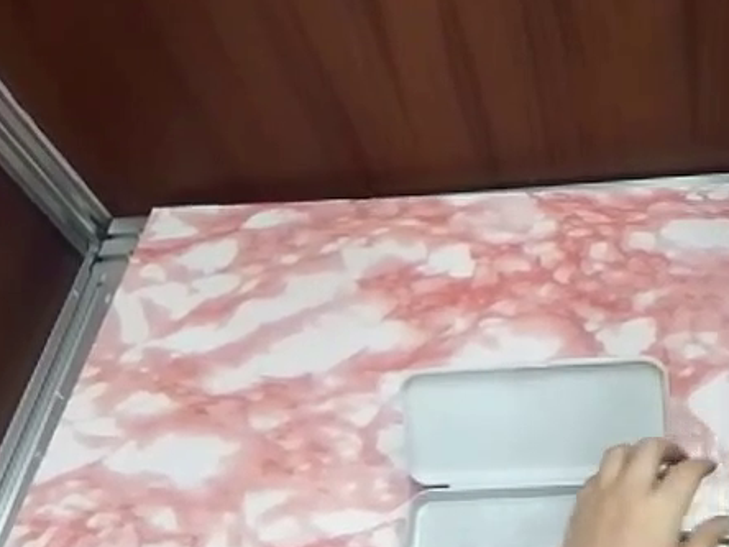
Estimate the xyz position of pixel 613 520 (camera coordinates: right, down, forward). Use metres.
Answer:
(0.141, 0.142, 0.481)

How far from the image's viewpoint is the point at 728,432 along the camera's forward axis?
2.078 ft

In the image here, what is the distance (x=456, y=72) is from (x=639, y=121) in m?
0.178

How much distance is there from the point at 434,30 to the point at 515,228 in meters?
0.199

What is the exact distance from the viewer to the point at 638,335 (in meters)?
0.711

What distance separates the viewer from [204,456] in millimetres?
772

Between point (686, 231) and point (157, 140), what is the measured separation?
0.530 meters

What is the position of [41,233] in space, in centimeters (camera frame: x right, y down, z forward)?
(-32.5, -4.2, 99.9)

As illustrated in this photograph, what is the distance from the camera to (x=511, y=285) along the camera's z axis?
78.2 centimetres

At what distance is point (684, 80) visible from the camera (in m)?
0.738

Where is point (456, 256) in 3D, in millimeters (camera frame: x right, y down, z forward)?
(87, -16, 819)

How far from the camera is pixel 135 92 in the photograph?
2.863ft

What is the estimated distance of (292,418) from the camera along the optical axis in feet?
2.510

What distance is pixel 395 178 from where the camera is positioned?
35.64 inches

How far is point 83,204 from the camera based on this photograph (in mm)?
997

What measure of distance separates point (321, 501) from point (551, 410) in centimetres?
20.4
